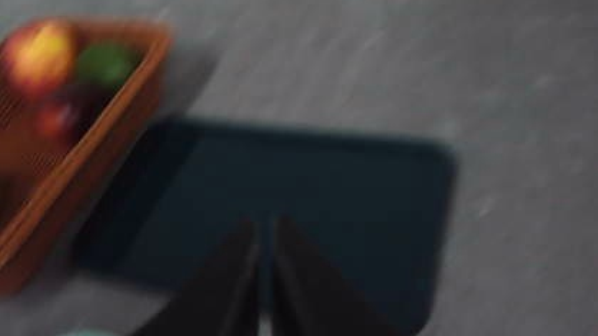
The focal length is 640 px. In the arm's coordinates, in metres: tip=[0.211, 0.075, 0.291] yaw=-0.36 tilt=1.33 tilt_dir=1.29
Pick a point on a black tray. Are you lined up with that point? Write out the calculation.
Black tray: at (279, 205)
Spot straight below the gripper: below the image
Gap right in the image ≈ -0.060 m
Gap up in the image ≈ 0.252 m
Image right, in the arm's axes = (cos(yaw), sin(yaw)) = (cos(-0.36), sin(-0.36)) = (0.936, -0.352)
Image up, in the arm's axes = (-sin(yaw), cos(yaw)) = (0.352, 0.936)
Move = gap right × image right + gap up × image up = -0.060 × (0.936, -0.352) + 0.252 × (0.352, 0.936) = (0.033, 0.257) m
New position = tip + move = (0.211, 0.075) + (0.033, 0.257) = (0.244, 0.332) m
Distance to move = √(0.033² + 0.257²) = 0.259 m
Lined up (within 0.02 m)? 0.259 ≥ 0.02, so no
